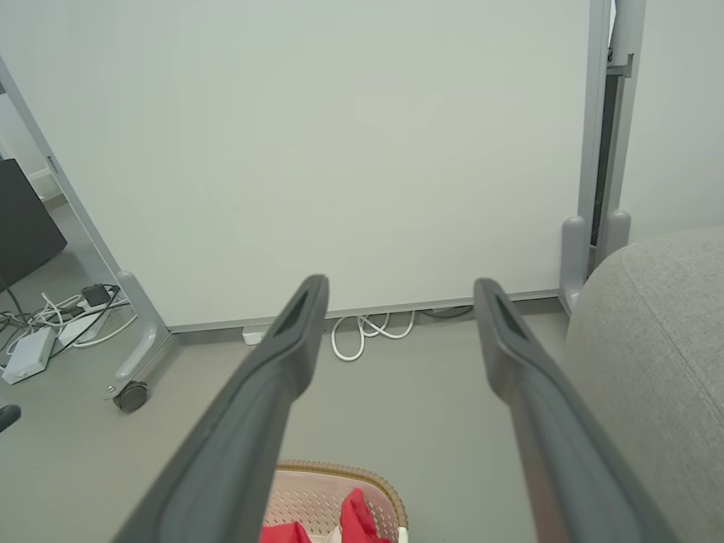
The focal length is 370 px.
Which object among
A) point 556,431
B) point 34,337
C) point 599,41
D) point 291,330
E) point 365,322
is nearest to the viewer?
point 556,431

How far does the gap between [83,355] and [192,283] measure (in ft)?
1.594

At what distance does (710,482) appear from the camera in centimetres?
19.0

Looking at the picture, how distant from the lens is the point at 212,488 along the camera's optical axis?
0.191ft

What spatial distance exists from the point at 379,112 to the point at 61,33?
0.532 metres

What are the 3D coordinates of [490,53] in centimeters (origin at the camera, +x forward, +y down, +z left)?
(53.1, -33.0, -19.3)

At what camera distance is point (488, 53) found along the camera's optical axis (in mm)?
532

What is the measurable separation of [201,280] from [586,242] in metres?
0.811

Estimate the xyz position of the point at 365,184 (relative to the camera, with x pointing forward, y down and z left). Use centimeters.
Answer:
(67.5, -15.9, -0.6)

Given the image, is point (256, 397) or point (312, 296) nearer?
point (256, 397)

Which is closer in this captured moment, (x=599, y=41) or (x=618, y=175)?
(x=599, y=41)

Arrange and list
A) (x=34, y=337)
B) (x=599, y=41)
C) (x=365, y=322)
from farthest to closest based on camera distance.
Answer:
(x=34, y=337) > (x=365, y=322) > (x=599, y=41)

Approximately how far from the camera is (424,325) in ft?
2.800

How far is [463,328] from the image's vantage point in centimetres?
81.4

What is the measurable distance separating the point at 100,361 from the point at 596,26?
1302mm

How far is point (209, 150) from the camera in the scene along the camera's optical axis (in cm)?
68.8

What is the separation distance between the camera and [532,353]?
73 millimetres

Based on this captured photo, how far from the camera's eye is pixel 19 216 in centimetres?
177.7

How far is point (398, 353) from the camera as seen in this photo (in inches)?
31.37

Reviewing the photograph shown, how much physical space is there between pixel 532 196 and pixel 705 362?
0.458 meters

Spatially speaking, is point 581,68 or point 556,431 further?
point 581,68

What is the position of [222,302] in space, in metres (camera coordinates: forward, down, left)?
(0.883, 0.070, 0.318)

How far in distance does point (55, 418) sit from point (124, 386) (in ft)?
0.695
